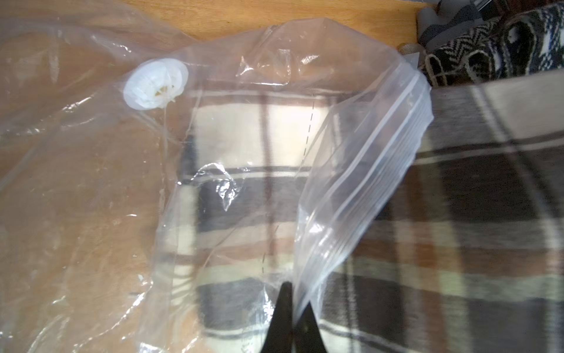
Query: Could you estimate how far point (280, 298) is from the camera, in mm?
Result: Approx. 81 mm
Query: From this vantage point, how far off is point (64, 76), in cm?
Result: Approx. 21.1 cm
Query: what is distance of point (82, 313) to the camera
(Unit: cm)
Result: Approx. 18.0 cm
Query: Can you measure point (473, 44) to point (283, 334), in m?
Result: Approx. 0.442 m
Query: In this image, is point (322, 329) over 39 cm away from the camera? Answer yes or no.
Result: No
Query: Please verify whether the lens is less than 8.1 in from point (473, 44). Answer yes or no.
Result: No
